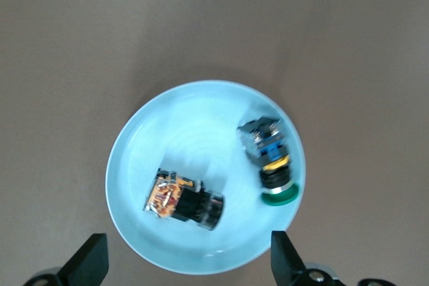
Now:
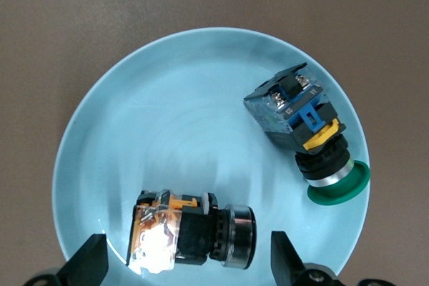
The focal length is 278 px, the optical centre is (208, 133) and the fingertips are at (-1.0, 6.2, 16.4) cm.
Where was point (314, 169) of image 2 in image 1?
[267, 182]
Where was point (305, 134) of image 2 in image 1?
[266, 161]
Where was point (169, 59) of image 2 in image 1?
[198, 92]
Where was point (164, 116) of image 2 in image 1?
[184, 125]
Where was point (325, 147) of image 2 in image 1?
[276, 171]
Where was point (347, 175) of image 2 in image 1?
[286, 190]
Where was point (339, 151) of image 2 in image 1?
[284, 175]
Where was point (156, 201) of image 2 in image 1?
[168, 177]
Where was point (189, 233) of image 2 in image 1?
[184, 200]
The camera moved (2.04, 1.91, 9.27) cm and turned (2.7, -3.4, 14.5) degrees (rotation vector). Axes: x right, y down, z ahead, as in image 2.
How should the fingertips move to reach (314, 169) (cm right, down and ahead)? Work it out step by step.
Match in image 1: (267, 182)
Lens distortion: small
With the camera's turn undone = (267, 182) rotated by (-2.7, 3.4, -14.5) degrees = (297, 177)
Shift in x = 297 - 314 = -17 px
Pixels from centre = 297 - 208 = 89 px
Depth = (focal length * move right - pixels from centre * move ahead) / shift = (278 * 2.04 - 89 * 9.27) / (-17) = (567.12 - 825.03) / (-17) = -257.91 / (-17) = 15.2 cm
Right of the camera = (x - centre x) * depth / focal length = (314 - 208) * 15.2 / 278 = 5.8 cm
Down from the camera = (y - centre y) * depth / focal length = (169 - 133) * 15.2 / 278 = 2.0 cm
Offset = (right, down, depth) - fingertips = (5.8, 2.0, 15.2) - (-1.0, 6.2, 16.4) = (6.8, -4.2, -1.2) cm
Between the fingers? no
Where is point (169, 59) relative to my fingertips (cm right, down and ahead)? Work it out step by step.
Match in image 1: (198, 92)
Lens distortion: small
With the camera's turn undone = (198, 92) rotated by (-2.7, 3.4, -14.5) degrees = (206, 107)
Shift in y = 107 - 59 = 48 px
Pixels from centre = 107 - 133 = -26 px
Depth = (focal length * move down - pixels from centre * move ahead) / shift = (278 * 1.91 - (-26) * 9.27) / 48 = (530.98 - (-241.02)) / 48 = 772 / 48 = 16.1 cm
Right of the camera = (x - centre x) * depth / focal length = (169 - 208) * 16.1 / 278 = -2.3 cm
Down from the camera = (y - centre y) * depth / focal length = (59 - 133) * 16.1 / 278 = -4.3 cm
Offset = (right, down, depth) - fingertips = (-2.3, -4.3, 16.1) - (-1.0, 6.2, 16.4) = (-1.3, -10.5, -0.3) cm
Between the fingers? no
